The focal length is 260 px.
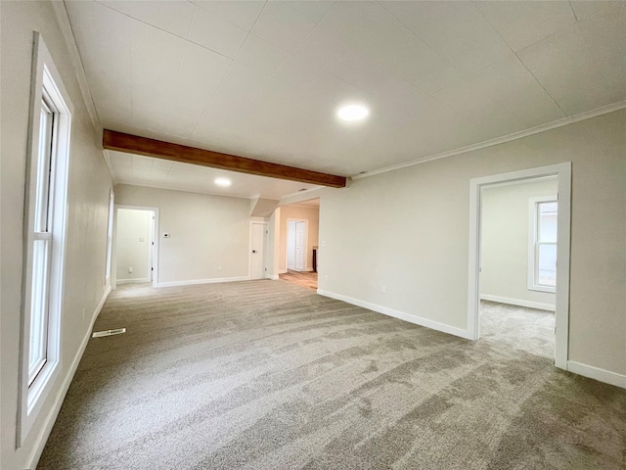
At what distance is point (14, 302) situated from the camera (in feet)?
3.45

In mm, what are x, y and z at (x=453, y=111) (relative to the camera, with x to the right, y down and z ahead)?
(1307, -1152, 2400)

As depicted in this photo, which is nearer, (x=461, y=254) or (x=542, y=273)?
(x=461, y=254)

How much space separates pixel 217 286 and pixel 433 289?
5.10m

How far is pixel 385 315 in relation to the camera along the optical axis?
4262 mm

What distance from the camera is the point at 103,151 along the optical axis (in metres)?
3.43

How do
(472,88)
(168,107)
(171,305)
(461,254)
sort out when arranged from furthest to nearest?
(171,305)
(461,254)
(168,107)
(472,88)

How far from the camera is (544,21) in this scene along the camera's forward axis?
142 cm

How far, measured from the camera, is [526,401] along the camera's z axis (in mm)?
2020

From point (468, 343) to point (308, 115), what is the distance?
324 centimetres

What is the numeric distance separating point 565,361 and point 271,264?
6581 millimetres

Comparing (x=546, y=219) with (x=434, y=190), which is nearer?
(x=434, y=190)

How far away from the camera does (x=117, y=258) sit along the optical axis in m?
6.77

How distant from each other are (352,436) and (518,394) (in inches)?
60.5

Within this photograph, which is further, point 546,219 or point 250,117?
point 546,219

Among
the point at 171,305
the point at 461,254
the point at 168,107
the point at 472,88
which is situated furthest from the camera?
the point at 171,305

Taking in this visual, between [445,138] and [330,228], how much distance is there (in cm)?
299

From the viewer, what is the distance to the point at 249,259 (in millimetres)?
7766

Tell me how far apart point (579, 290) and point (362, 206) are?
307 cm

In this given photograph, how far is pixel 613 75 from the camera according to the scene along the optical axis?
187 cm

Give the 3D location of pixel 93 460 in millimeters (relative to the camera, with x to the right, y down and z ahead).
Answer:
(-1195, 1227, 1403)

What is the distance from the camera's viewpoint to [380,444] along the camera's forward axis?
1.56 metres

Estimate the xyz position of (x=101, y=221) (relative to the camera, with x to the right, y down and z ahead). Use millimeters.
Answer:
(-3088, -193, 3760)
